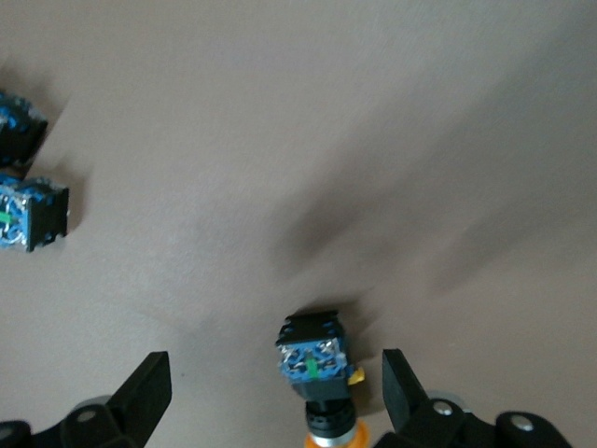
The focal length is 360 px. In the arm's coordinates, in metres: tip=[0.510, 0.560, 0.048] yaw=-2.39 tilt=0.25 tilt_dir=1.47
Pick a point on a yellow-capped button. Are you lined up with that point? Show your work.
Yellow-capped button: at (318, 370)
Going straight down, the gripper lands at: (298, 302)
Error right in the image: about 0.015 m
Error up in the image: about -0.024 m
Image right, in the arm's axes = (cos(yaw), sin(yaw)) = (cos(-2.39), sin(-2.39)) = (-0.731, -0.683)
Image up, in the arm's axes = (-sin(yaw), cos(yaw)) = (0.683, -0.731)
Move = error right * image right + error up * image up = 0.015 * (-0.731, -0.683) + (-0.024) * (0.683, -0.731) = (-0.027, 0.007) m
Goal = tip + move = (0.510, 0.560) + (-0.027, 0.007) = (0.483, 0.567) m
Length of the move = sqrt((-0.027)^2 + 0.007^2) = 0.028 m
Lined up (within 0.02 m)? 0.028 >= 0.02, so no
